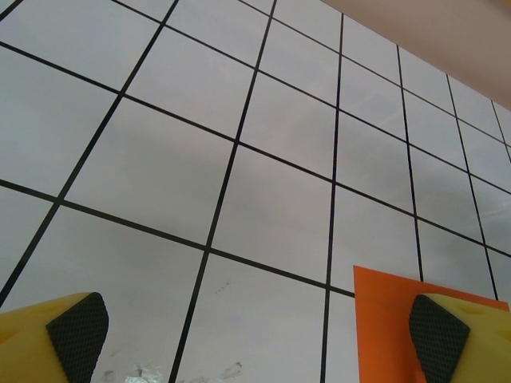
| the orange sheet at 384,295 left-right relation to gripper | right |
| end effector approach offset of the orange sheet at 384,295 | 130 mm |
